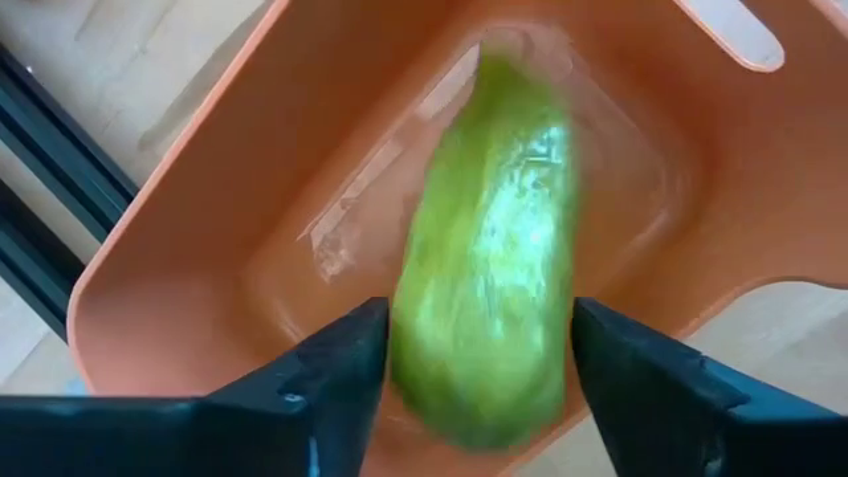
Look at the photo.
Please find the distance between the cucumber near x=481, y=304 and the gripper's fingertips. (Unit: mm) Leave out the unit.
22
